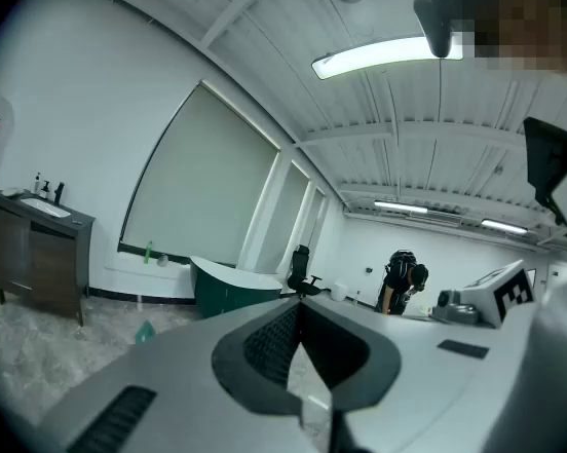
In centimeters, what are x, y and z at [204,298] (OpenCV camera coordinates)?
(-77.5, 70.5, 138.4)

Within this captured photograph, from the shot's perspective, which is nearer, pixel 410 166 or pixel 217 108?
pixel 217 108

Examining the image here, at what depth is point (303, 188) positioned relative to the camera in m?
3.211

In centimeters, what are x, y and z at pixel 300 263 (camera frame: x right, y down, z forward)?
(33.6, 75.1, 308.2)

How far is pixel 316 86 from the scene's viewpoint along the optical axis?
1442 millimetres

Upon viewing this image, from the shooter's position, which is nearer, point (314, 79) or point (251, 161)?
point (314, 79)

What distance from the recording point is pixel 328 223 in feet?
13.147

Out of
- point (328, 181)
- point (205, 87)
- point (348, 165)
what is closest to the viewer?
point (205, 87)

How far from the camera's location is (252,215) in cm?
248.2

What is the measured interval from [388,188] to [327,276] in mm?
3067

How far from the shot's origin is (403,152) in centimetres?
184.9

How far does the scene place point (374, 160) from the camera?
2352mm

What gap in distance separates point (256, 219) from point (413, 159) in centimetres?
272.4

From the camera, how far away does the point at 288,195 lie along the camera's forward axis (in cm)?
292.9

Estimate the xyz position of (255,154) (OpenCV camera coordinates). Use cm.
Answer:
(-44.8, -110.7, 225.6)

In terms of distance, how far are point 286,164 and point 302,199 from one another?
3.084 ft

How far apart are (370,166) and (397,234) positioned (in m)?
2.365

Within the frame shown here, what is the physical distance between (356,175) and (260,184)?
2.095 metres

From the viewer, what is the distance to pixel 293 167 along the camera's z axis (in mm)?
2854

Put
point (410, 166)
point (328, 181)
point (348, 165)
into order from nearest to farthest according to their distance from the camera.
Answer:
point (410, 166), point (348, 165), point (328, 181)

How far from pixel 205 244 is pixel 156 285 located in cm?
79.8

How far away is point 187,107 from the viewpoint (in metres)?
1.405

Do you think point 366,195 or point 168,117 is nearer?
point 168,117
